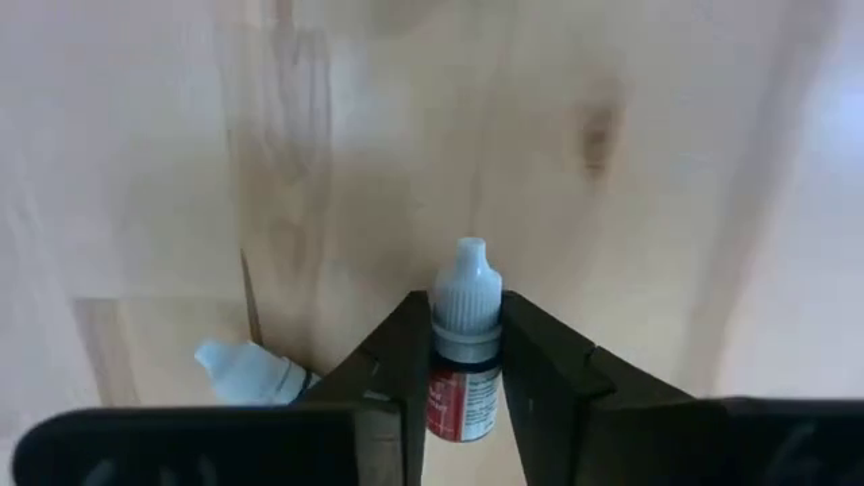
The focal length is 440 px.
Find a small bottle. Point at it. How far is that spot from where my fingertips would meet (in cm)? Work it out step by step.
Where the fingertips would meet: pixel (472, 316), depth: about 10.9 cm
Small bottle: pixel (466, 294), depth: about 9.3 cm
Forward = object depth - fingertip depth = 9.3 - 10.9 = -1.6 cm
Right of the fingertips: about -0.3 cm
Down from the fingertips: about -0.7 cm
Total distance = sqrt(forward^2 + right^2 + down^2) = sqrt((-1.6)^2 + (-0.3)^2 + (-0.7)^2) = 1.8 cm
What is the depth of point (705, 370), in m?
0.130
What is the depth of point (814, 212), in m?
0.113
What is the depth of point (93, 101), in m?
0.094
